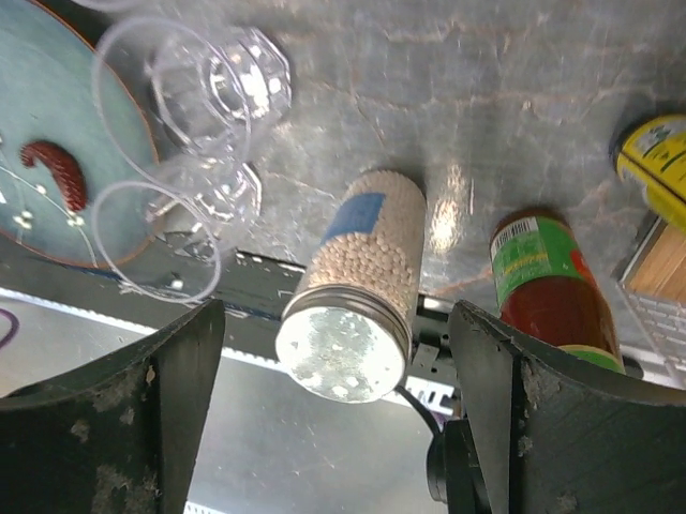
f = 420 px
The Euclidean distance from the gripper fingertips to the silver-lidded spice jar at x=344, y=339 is 0.03 metres.
